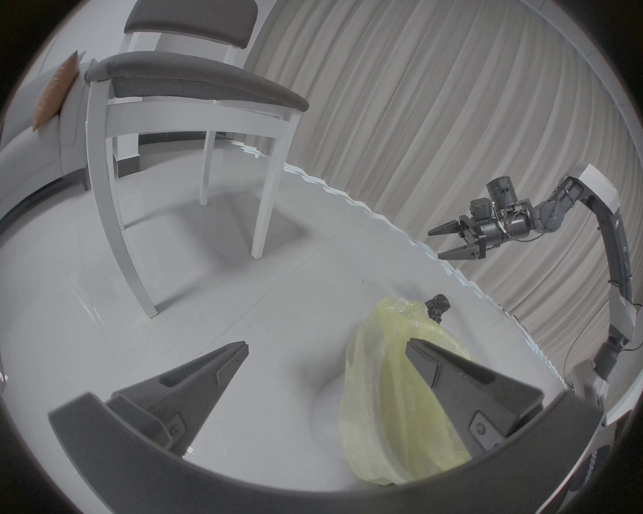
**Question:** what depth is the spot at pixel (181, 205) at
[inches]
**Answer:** 21.9 inches

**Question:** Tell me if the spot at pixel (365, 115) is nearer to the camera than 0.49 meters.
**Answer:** no

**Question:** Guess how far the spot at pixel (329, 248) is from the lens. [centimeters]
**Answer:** 72.8 centimeters

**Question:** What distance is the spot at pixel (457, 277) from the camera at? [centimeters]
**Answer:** 113.3 centimeters

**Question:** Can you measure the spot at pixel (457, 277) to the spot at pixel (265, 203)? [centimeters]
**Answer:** 142.2 centimeters

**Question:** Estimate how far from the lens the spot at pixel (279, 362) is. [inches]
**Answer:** 13.2 inches

